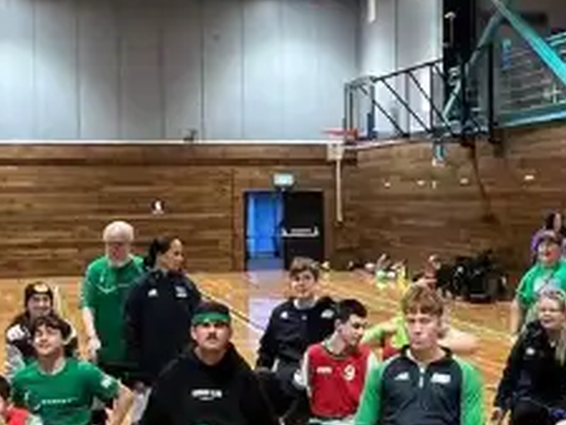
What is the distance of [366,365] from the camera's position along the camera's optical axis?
5551mm

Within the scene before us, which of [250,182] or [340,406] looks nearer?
[340,406]

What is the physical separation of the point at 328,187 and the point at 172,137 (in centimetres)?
333

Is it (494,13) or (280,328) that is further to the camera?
(494,13)

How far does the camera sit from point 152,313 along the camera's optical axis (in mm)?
6814

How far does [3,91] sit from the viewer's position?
88.5ft

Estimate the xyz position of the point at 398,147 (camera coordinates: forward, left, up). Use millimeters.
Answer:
(24359, -2099, 1178)

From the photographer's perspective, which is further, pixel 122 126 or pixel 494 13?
pixel 122 126

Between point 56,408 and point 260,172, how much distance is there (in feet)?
72.9

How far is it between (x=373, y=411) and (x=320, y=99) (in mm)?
23387

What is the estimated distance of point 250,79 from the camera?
27.9 metres

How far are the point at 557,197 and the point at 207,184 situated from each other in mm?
11441

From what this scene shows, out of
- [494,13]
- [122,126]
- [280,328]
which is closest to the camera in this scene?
[280,328]

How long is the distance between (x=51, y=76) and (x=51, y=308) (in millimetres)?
21479

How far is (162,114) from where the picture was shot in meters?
27.6

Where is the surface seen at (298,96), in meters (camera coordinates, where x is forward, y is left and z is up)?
(28.19, -0.33, 2.38)

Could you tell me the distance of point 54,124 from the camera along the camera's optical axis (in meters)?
27.1

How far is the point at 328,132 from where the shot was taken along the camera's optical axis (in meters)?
26.9

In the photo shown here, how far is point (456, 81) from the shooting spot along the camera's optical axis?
21.2m

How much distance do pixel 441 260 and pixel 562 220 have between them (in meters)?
4.88

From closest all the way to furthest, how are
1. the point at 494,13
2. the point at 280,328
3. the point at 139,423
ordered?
the point at 139,423, the point at 280,328, the point at 494,13

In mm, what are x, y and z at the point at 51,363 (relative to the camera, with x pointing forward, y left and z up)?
(5682, 958, -631)

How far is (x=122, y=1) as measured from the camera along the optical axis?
2750 cm
